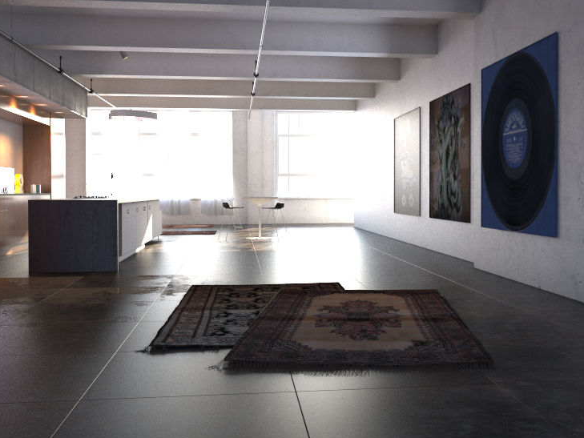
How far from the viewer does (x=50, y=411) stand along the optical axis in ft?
11.5

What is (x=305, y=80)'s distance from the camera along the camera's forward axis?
50.1 ft

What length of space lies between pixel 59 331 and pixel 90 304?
4.33 ft

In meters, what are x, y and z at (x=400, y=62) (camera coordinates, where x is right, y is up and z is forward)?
(2.34, 3.36, 15.06)

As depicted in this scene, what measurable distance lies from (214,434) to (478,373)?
1706 millimetres

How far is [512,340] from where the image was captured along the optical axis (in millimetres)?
4970

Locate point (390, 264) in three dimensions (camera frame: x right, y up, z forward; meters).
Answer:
(1.43, -0.66, 10.25)

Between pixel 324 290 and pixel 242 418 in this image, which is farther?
pixel 324 290

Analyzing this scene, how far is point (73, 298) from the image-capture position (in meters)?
7.25

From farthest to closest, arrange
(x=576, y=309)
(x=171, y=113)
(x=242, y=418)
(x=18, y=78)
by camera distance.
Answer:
1. (x=171, y=113)
2. (x=18, y=78)
3. (x=576, y=309)
4. (x=242, y=418)

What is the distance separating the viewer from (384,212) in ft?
55.3

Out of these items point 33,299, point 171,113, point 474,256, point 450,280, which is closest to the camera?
point 33,299

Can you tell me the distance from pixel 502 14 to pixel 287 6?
2741 mm

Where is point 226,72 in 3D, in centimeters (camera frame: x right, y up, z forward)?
(-137, 307, 1488)

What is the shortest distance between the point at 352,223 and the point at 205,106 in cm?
630

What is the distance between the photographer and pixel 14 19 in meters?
11.7

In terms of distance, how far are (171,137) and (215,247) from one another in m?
10.3

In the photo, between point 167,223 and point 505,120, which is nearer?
point 505,120

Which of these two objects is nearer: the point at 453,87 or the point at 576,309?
the point at 576,309

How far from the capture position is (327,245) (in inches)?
551

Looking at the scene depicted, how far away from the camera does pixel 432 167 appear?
12662mm

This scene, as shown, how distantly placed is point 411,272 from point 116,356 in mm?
5282

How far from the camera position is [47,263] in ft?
31.6
